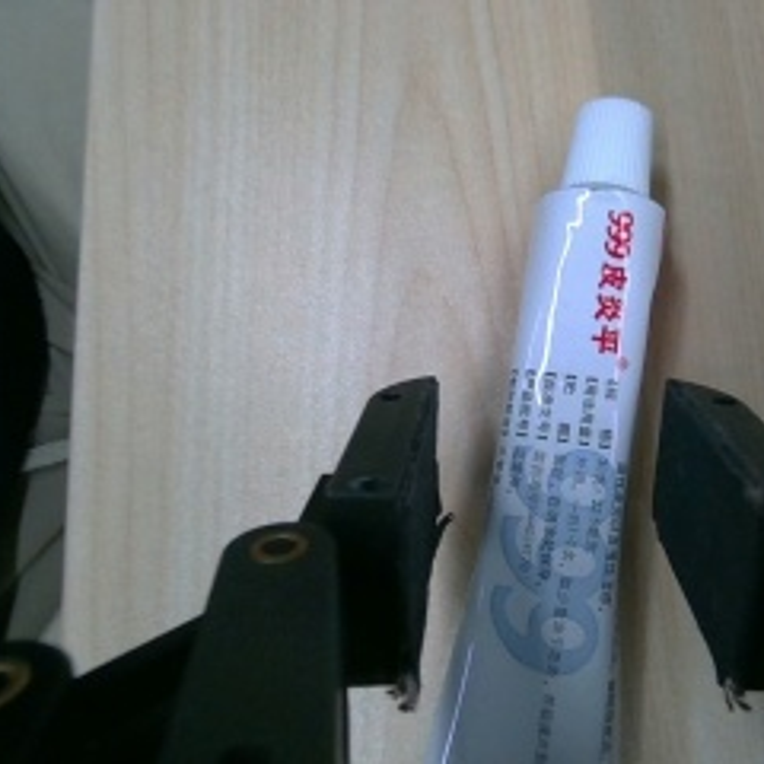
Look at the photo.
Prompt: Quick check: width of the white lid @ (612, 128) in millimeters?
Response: The span of the white lid @ (612, 128) from edge to edge is 12 mm.

